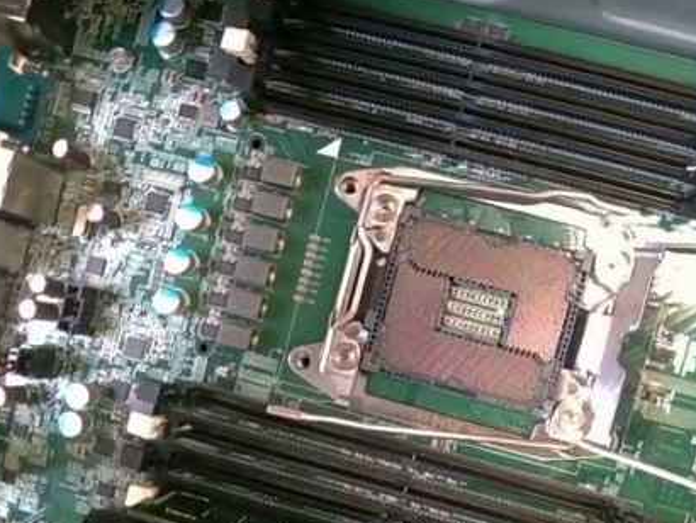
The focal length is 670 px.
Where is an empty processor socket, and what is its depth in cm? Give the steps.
Pixel: (469, 301)
Opposite edges: (383, 288), (567, 335)
Apparent span = sqrt((567 - 383)^2 + (335 - 288)^2) = 190 px
Physical span ≈ 5.7 cm
Distance = focal length * physical span / apparent span = 670 * 5.7 / 190 = 20.1 cm
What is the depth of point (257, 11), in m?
0.191
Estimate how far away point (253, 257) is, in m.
0.208
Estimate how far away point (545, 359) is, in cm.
20.1
